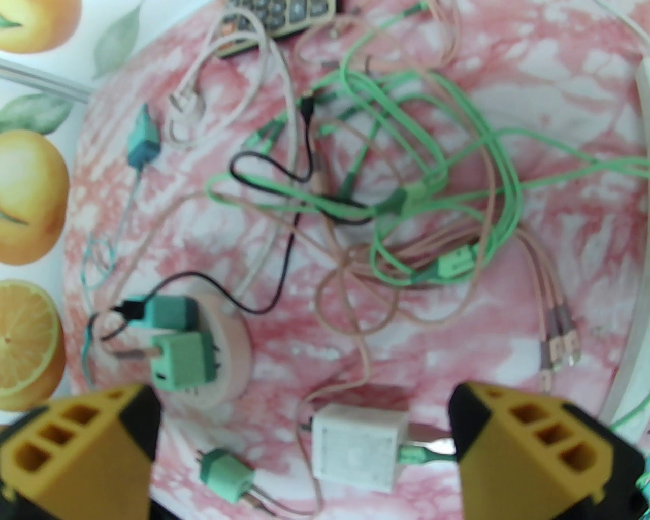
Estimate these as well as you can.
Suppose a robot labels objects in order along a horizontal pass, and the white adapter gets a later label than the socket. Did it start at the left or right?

Left

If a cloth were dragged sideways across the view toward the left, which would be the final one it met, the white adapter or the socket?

The socket

